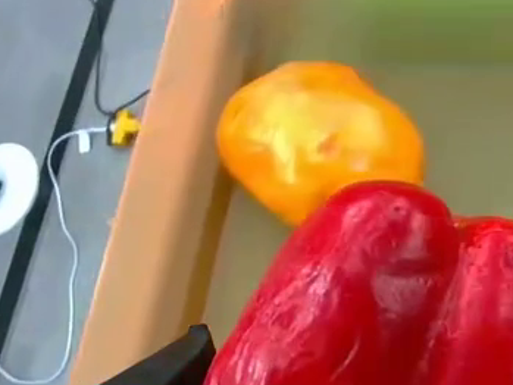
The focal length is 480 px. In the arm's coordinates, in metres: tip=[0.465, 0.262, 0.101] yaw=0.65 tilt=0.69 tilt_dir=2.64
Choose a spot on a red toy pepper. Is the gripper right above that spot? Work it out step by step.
Red toy pepper: at (402, 362)
Going straight down, the gripper lands at: (353, 347)
Error right in the image ≈ 0.016 m
Error up in the image ≈ -0.006 m
Image right, in the arm's axes = (cos(yaw), sin(yaw)) = (cos(0.65), sin(0.65)) = (0.796, 0.605)
Image up, in the arm's axes = (-sin(yaw), cos(yaw)) = (-0.605, 0.796)
Move = error right × image right + error up × image up = 0.016 × (0.796, 0.605) + (-0.006) × (-0.605, 0.796) = (0.016, 0.005) m
Target = tip + move = (0.465, 0.262) + (0.016, 0.005) = (0.481, 0.267) m
Distance to move = √(0.016² + 0.005²) = 0.017 m
Lined up (within 0.02 m)? 0.017 < 0.02, so yes
